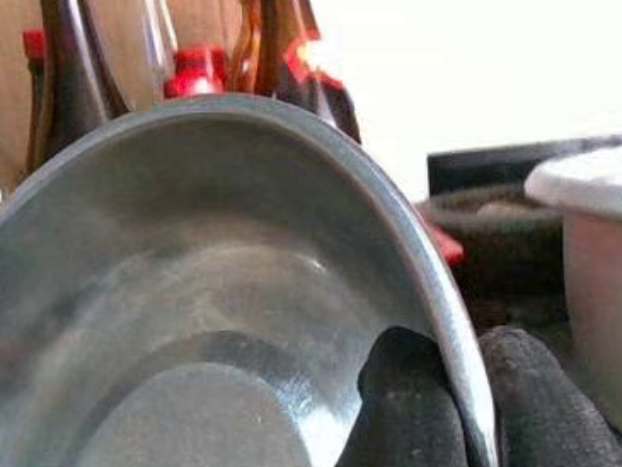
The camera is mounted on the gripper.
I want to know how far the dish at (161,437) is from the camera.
0.16 m

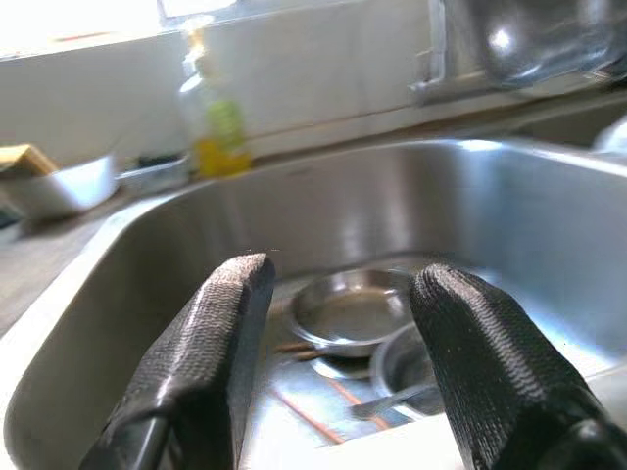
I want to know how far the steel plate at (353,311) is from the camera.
0.53 m

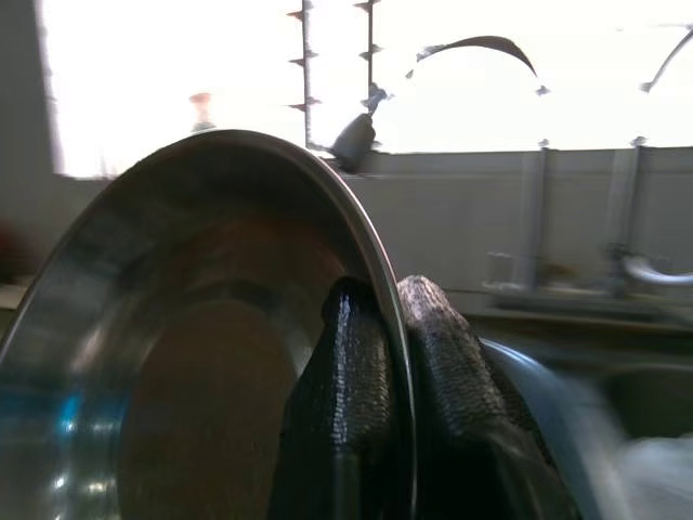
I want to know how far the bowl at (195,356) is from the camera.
0.16 m

